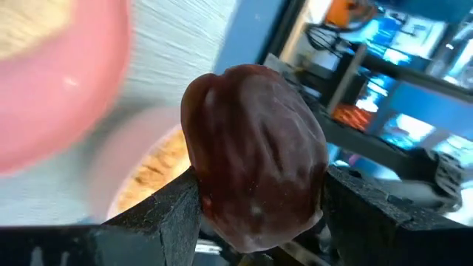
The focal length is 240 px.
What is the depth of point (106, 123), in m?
0.255
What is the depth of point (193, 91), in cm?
9.2
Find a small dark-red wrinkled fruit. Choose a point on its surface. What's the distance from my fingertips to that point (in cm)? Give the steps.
Where the fingertips would meet: at (260, 177), depth ≈ 11.0 cm
Small dark-red wrinkled fruit: at (255, 139), depth ≈ 8.2 cm
Forward = object depth - fingertip depth = 8.2 - 11.0 = -2.8 cm
Right of the fingertips ≈ -0.4 cm
Down from the fingertips ≈ -1.8 cm
Straight-line distance = √(forward² + right² + down²) = √((-2.8)² + (-0.4)² + (-1.8)²) = 3.4 cm
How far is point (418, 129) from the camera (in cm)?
72.5
